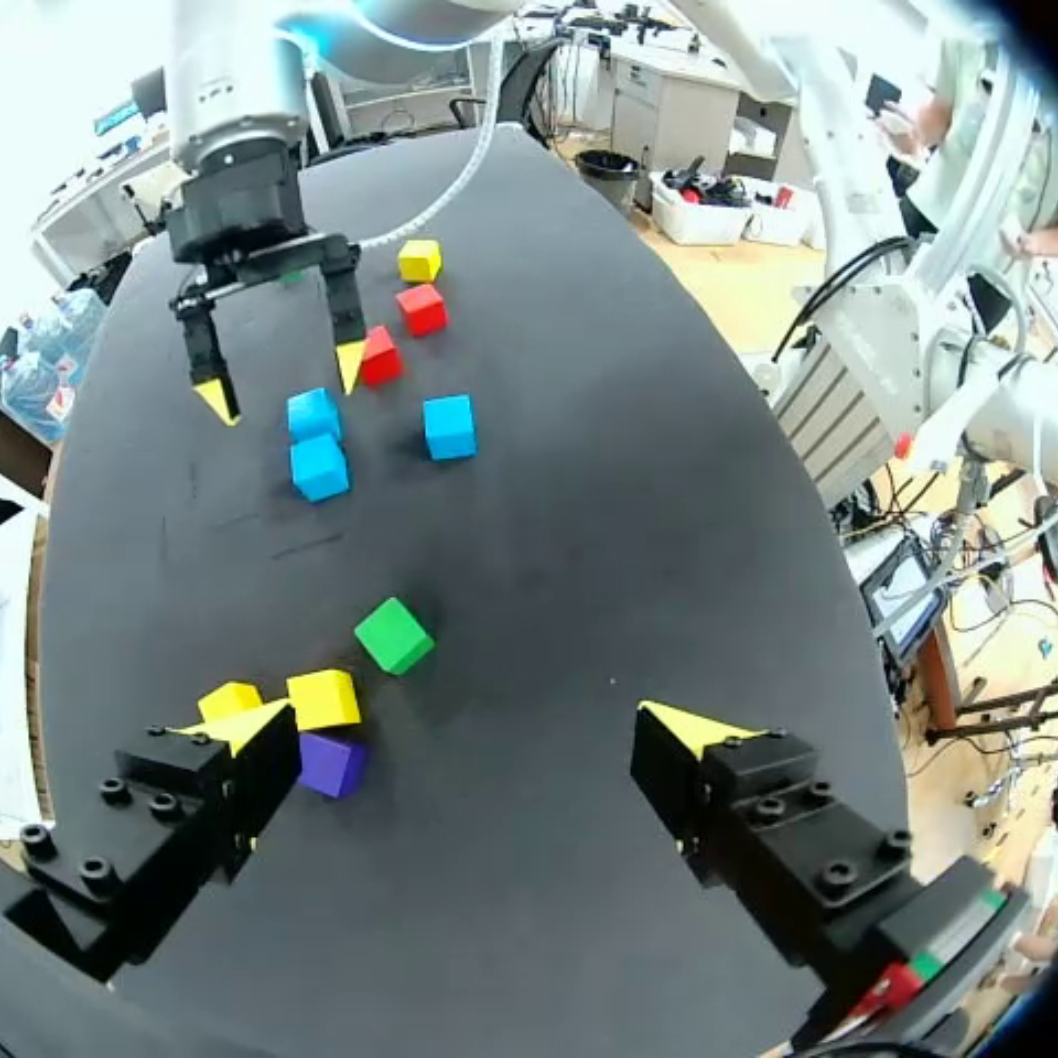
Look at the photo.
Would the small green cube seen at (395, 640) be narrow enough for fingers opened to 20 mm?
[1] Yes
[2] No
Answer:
[2]
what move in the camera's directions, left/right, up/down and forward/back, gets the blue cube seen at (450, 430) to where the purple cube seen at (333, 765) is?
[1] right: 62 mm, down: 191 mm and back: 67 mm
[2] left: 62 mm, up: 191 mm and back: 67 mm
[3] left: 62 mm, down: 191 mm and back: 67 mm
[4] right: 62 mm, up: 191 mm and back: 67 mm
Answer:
[3]
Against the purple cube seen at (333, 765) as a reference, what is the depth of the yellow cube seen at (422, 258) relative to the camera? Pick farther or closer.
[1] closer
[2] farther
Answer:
[2]
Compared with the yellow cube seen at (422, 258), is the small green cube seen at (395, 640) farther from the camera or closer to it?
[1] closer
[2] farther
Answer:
[1]
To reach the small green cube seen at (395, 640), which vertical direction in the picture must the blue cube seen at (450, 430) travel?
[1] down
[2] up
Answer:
[1]
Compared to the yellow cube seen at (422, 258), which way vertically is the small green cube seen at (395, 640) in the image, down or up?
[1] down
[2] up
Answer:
[1]
